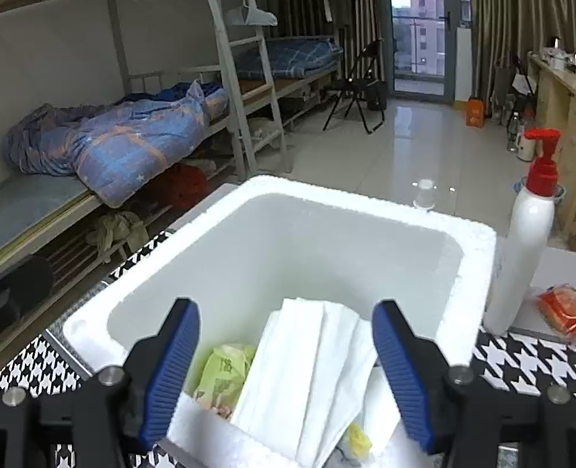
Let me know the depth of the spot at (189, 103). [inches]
60.2 in
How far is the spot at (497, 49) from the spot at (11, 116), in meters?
3.994 m
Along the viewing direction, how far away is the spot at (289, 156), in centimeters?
232.9 cm
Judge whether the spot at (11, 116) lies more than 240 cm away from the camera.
no
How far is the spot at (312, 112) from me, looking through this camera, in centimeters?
334.6 cm
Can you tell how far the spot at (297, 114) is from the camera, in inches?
118.1 in
